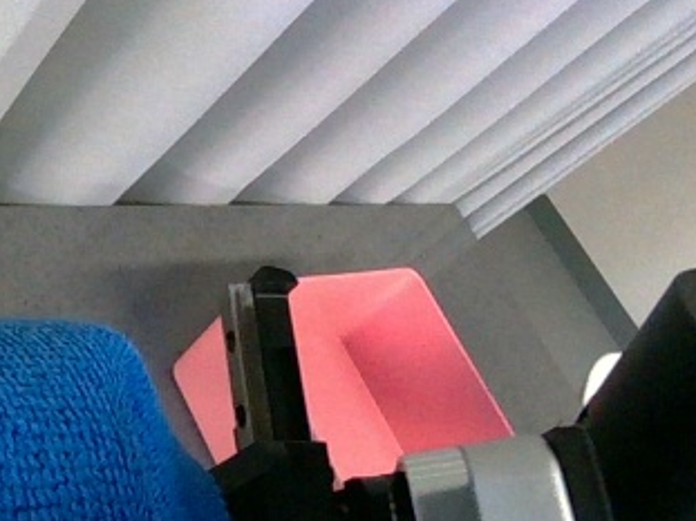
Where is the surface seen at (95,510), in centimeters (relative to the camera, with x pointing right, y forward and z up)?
(-2.6, 9.0, -2.6)

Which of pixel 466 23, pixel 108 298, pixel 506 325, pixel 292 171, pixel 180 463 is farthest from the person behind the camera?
pixel 506 325

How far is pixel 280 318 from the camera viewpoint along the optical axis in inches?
8.92

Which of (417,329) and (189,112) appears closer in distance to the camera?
(189,112)

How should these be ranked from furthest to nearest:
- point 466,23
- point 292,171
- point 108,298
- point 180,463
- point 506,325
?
point 506,325, point 292,171, point 466,23, point 108,298, point 180,463

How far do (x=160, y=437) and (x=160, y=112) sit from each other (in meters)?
0.573

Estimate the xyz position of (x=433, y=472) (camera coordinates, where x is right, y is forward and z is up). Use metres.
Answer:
(0.015, 0.163, -0.039)

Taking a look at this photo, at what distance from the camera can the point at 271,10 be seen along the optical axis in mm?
603

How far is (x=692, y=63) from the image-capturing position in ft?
3.934

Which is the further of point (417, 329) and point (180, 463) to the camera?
point (417, 329)

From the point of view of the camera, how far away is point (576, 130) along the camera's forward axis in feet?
3.962

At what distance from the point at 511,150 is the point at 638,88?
17.7 centimetres

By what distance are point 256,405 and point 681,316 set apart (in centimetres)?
9.4

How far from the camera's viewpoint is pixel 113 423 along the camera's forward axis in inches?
3.85

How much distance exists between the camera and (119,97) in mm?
633

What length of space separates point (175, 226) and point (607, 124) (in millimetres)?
685

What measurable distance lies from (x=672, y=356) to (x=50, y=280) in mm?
542

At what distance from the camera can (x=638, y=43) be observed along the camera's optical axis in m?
1.070

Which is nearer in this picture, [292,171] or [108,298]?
[108,298]

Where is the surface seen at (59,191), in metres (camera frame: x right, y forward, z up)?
(-0.230, 0.692, 0.055)

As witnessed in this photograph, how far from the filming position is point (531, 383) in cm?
119.2

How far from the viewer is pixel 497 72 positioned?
38.72 inches

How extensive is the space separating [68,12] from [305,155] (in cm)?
39.6
